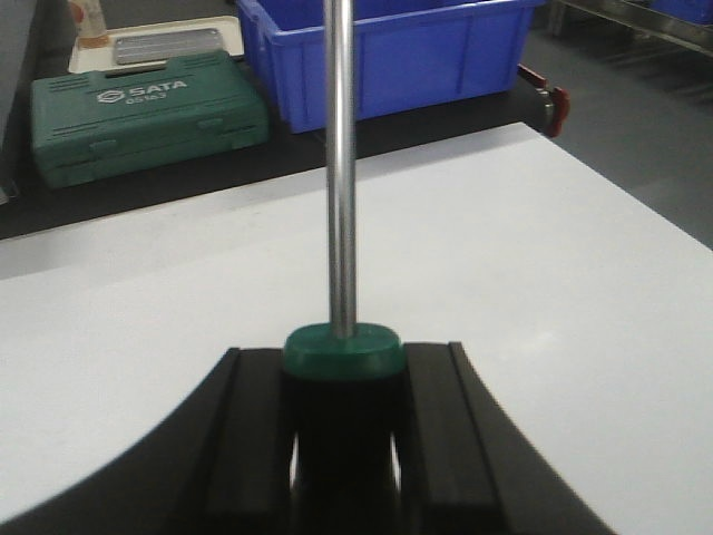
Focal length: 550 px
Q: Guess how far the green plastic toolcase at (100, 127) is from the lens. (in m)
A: 0.817 m
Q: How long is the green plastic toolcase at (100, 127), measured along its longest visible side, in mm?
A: 333 mm
